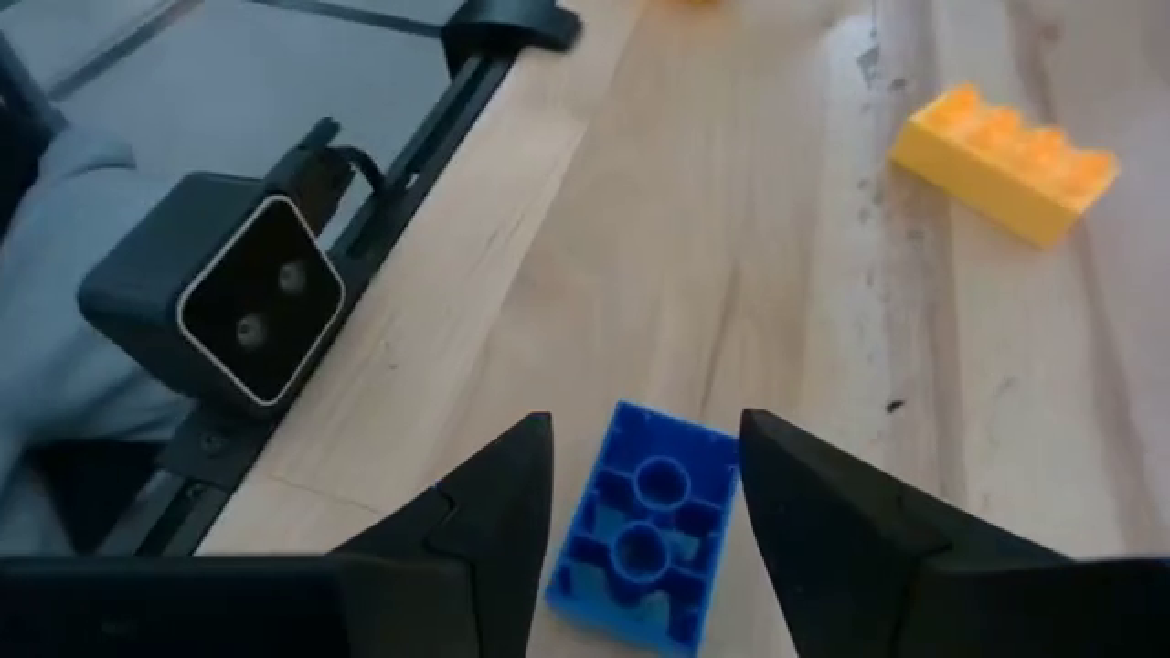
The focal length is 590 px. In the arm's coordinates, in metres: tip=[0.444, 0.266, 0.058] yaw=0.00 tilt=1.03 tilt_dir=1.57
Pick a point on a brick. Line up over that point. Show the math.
Brick: pixel (644, 527)
Spot straight below the gripper: (638, 494)
Error right in the image ≈ 0.000 m
Error up in the image ≈ -0.008 m
Image right, in the arm's axes = (cos(yaw), sin(yaw)) = (cos(0.00), sin(0.00)) = (1.000, 0.000)
Image up, in the arm's axes = (-sin(yaw), cos(yaw)) = (0.000, 1.000)
Move = error right × image right + error up × image up = 0.000 × (1.000, 0.000) + (-0.008) × (0.000, 1.000) = (0.000, -0.008) m
Goal = tip + move = (0.444, 0.266) + (0.000, -0.008) = (0.444, 0.258) m
Distance to move = √(0.000² + (-0.008)²) = 0.008 m
Lined up to begin with (within 0.02 m)? 0.008 < 0.02, so yes
